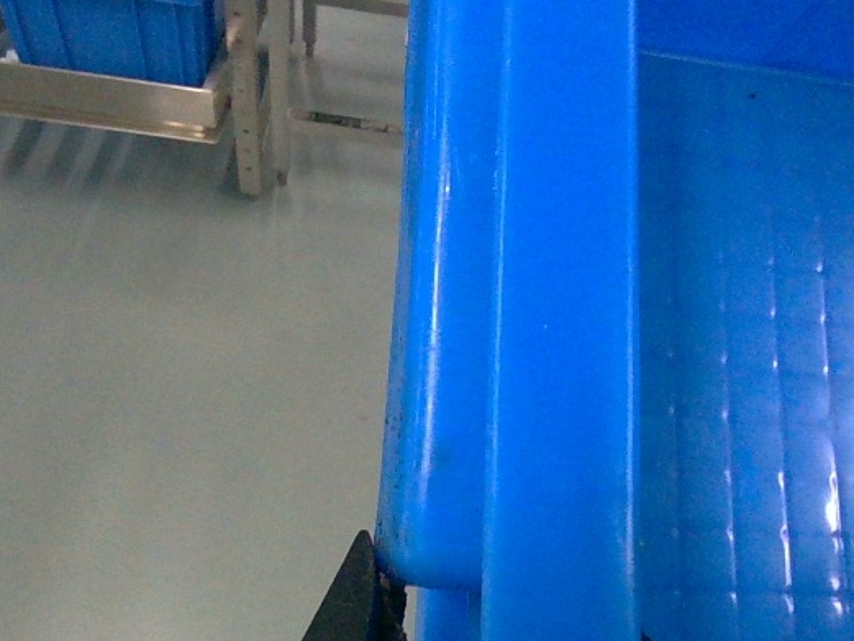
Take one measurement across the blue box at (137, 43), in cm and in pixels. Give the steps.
Physical size ≈ 31.8 cm
Opposite edges: (13, 43), (218, 43)
Size in the image = 218 − 13 = 205 px
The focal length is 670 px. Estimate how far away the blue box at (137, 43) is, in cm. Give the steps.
Distance from the camera = focal length × physical size / size in the image = 670 × 31.8 / 205 = 103.9 cm
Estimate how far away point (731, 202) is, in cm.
25.5
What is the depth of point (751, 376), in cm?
24.4
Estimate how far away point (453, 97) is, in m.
0.075
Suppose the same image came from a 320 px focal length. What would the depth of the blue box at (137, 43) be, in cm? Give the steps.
Distance from the camera = focal length × physical size / size in the image = 320 × 31.8 / 205 = 49.6 cm
